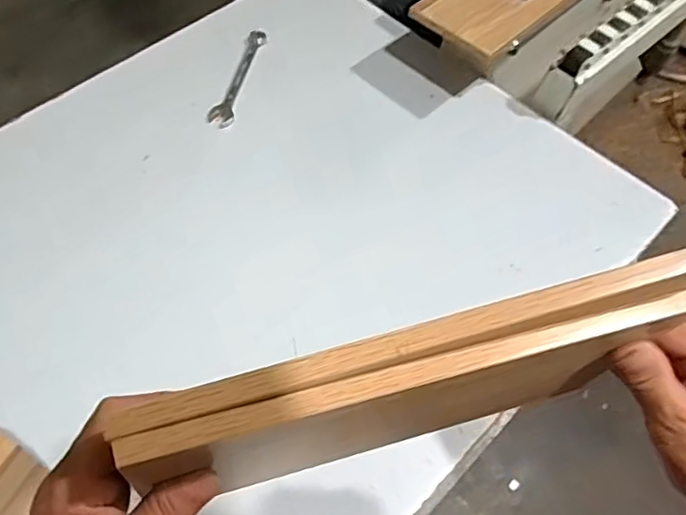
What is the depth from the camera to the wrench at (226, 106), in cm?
82.8
